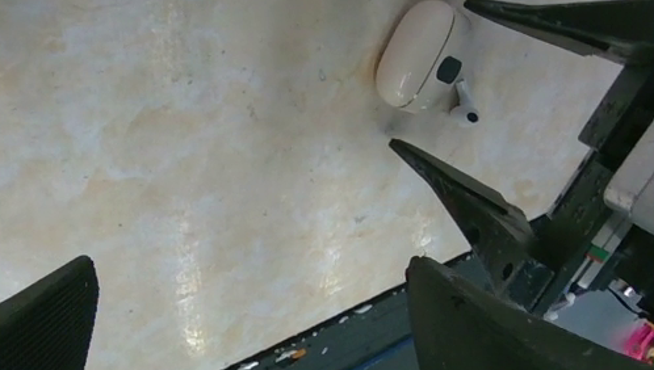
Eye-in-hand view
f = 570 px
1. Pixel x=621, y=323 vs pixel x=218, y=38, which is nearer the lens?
pixel x=218, y=38
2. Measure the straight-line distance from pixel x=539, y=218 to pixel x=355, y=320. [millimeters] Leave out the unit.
198
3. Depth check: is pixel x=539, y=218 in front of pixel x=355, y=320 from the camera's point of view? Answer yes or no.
No
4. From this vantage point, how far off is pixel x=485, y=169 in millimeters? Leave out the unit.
408
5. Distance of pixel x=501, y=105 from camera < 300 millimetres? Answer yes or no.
No
